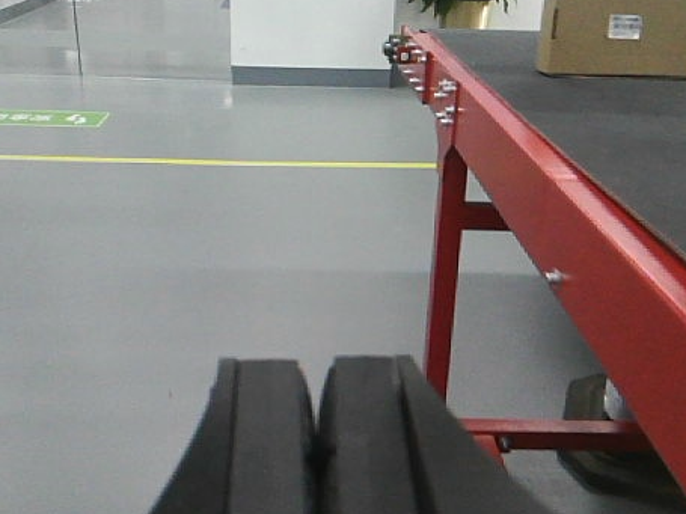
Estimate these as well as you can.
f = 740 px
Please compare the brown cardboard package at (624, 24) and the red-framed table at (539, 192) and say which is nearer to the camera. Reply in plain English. Out of the brown cardboard package at (624, 24) and the red-framed table at (539, 192), closest to the camera is the red-framed table.
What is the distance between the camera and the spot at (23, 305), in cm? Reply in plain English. Measured from the camera, the spot at (23, 305) is 191.1 centimetres away.
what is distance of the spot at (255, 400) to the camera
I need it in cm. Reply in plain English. The z-distance from the camera to the spot at (255, 400) is 11.0 centimetres.
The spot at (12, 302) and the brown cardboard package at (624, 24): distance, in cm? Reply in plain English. Taking depth into account, the spot at (12, 302) and the brown cardboard package at (624, 24) are 156.8 centimetres apart.
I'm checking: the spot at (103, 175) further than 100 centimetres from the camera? yes
